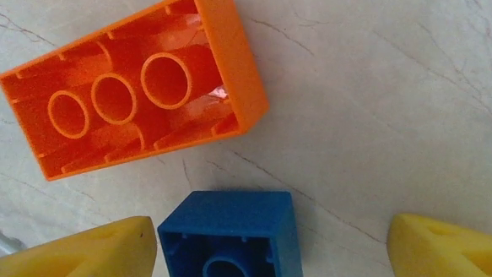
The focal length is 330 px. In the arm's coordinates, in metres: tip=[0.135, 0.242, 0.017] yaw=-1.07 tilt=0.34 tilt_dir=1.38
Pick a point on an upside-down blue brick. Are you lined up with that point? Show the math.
Upside-down blue brick: at (232, 255)
Going straight down, the gripper lands at: (271, 232)
Offset right in the image ≈ -0.007 m
Offset up in the image ≈ -0.001 m
Image right, in the arm's axes = (cos(yaw), sin(yaw)) = (cos(-1.07), sin(-1.07)) = (0.480, -0.877)
Image up, in the arm's axes = (-sin(yaw), cos(yaw)) = (0.877, 0.480)
Move = offset right × image right + offset up × image up = -0.007 × (0.480, -0.877) + (-0.001) × (0.877, 0.480) = (-0.004, 0.006) m
New position = tip + move = (0.135, 0.242) + (-0.004, 0.006) = (0.131, 0.248) m
Distance to move = √((-0.004)² + 0.006²) = 0.007 m
Lined up (within 0.02 m)? 0.007 < 0.02, so yes
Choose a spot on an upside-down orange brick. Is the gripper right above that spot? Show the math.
Upside-down orange brick: at (135, 106)
Going straight down, the gripper lands at: (271, 232)
Offset right in the image ≈ -0.030 m
Offset up in the image ≈ 0.038 m
Image right, in the arm's axes = (cos(yaw), sin(yaw)) = (cos(-1.07), sin(-1.07)) = (0.480, -0.877)
Image up, in the arm's axes = (-sin(yaw), cos(yaw)) = (0.877, 0.480)
Move = offset right × image right + offset up × image up = -0.030 × (0.480, -0.877) + 0.038 × (0.877, 0.480) = (0.019, 0.045) m
New position = tip + move = (0.135, 0.242) + (0.019, 0.045) = (0.154, 0.287) m
Distance to move = √(0.019² + 0.045²) = 0.049 m
Lined up (within 0.02 m)? 0.049 ≥ 0.02, so no
